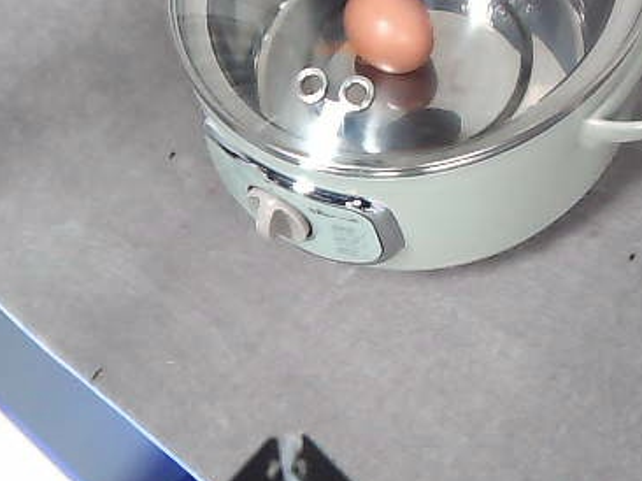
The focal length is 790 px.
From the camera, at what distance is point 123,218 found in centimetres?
53.0

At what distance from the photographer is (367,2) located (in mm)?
454

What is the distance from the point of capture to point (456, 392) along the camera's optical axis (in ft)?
1.46

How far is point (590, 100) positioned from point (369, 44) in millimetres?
140

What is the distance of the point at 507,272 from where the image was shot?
1.539 feet

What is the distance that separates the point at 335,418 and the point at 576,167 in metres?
0.19

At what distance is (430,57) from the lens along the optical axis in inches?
19.49

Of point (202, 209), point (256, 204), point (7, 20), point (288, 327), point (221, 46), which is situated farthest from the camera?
point (7, 20)

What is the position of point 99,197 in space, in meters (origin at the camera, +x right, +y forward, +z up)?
(-0.152, 0.540, 0.029)

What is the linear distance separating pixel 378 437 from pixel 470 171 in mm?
168

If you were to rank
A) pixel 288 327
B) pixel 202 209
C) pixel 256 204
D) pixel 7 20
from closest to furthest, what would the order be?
pixel 256 204 → pixel 288 327 → pixel 202 209 → pixel 7 20

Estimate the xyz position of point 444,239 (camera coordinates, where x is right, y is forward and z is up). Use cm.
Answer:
(6.4, 41.2, 0.0)

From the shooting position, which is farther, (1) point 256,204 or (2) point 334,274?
(2) point 334,274

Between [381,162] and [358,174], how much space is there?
12mm

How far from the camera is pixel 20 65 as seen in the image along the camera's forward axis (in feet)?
1.96

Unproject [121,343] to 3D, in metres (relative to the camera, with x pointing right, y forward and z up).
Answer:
(-0.126, 0.494, -0.065)

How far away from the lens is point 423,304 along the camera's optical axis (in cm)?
47.1

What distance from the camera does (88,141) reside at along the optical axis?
560mm

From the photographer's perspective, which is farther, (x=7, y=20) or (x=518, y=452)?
(x=7, y=20)

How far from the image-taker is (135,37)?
0.59 metres

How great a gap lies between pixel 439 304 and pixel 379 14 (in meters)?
0.17

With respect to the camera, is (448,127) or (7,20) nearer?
(448,127)

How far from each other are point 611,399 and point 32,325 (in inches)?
13.99
